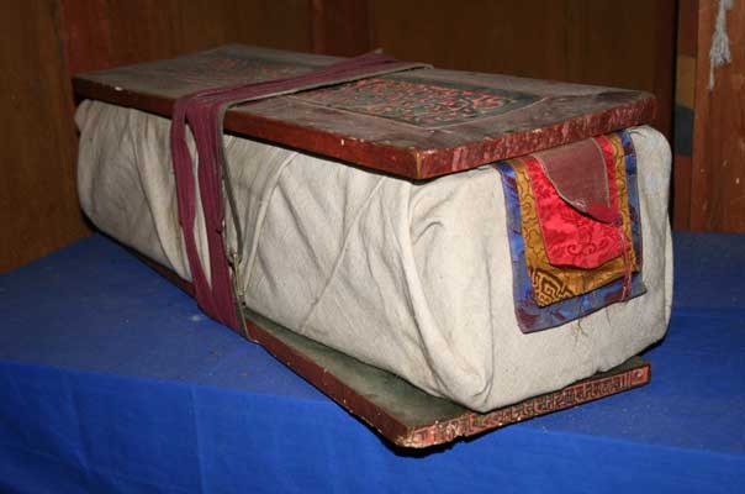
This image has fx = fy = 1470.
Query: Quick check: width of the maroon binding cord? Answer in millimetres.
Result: 58mm, roughly.
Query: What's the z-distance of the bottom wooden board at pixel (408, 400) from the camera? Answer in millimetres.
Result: It's 1177mm away.
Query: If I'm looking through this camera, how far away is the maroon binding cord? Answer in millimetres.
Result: About 1324mm from the camera.
